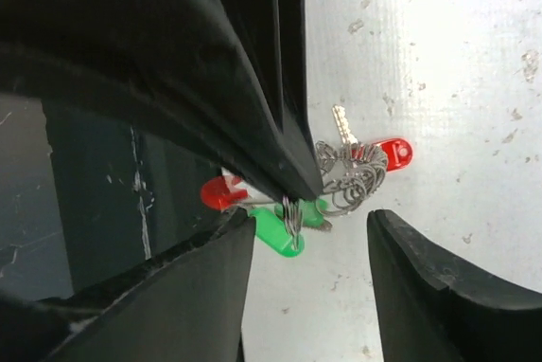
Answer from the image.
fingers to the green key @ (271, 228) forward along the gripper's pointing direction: 80 millimetres
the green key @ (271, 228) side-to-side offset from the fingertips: 31 millimetres to the left
